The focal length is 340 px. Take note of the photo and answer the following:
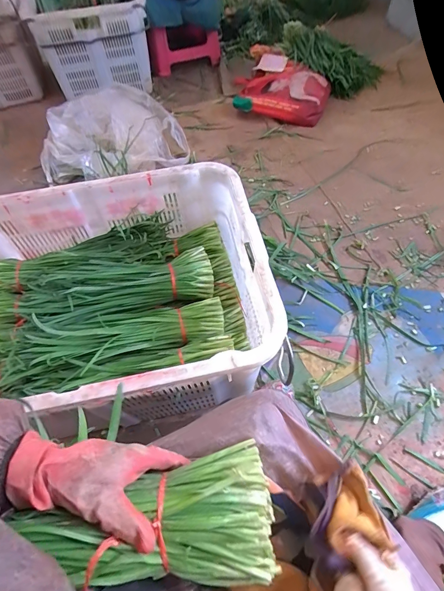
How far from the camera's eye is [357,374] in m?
0.858

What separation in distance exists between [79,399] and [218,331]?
28.8 cm

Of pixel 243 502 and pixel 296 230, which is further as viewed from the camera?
pixel 296 230

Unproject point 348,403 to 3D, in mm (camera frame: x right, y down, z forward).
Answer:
(307, 263, 821)

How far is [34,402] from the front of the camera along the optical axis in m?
0.489

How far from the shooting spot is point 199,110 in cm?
149.6

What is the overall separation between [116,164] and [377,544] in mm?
1299

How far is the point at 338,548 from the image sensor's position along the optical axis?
0.328 meters

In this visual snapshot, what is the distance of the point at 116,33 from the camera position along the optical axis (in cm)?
139.5

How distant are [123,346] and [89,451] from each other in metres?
0.347

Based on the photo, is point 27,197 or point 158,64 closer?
point 27,197

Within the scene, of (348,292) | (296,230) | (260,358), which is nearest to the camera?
(260,358)

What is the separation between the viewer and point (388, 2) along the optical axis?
2.065 meters

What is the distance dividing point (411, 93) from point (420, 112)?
6.57 inches

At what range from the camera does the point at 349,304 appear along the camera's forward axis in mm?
958

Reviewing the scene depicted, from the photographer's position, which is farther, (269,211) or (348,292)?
(269,211)

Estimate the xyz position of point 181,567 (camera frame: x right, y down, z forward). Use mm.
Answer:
(-35, 235, 291)

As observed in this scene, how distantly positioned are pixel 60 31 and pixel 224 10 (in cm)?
96.9

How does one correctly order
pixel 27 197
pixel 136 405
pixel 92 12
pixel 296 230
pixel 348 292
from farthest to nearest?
pixel 92 12 → pixel 296 230 → pixel 348 292 → pixel 27 197 → pixel 136 405

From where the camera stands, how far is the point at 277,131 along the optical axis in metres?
1.417

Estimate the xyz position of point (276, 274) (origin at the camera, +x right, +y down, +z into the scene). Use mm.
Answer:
(158, -63, 988)

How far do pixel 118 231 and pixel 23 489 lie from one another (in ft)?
2.155

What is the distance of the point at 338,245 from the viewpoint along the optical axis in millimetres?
1092
